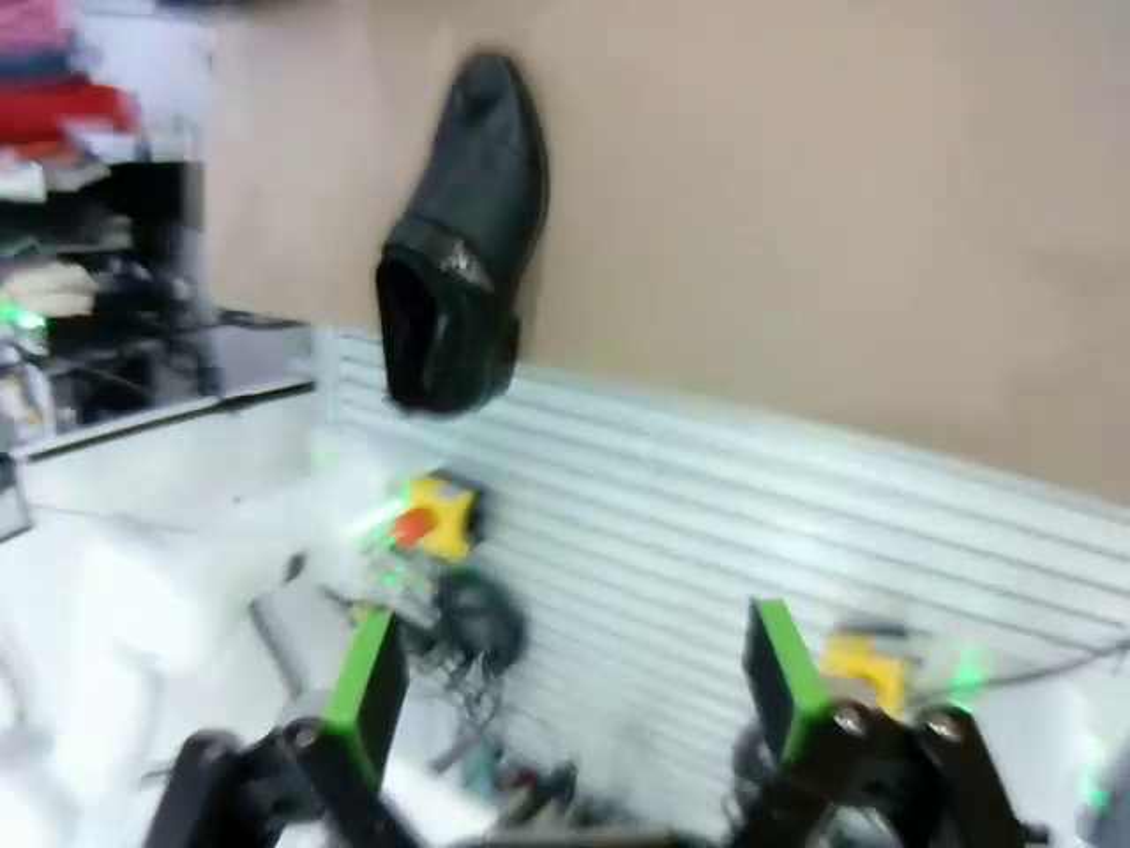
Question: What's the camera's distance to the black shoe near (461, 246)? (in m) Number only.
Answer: 0.41

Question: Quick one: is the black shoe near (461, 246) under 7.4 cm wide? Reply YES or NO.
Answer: NO

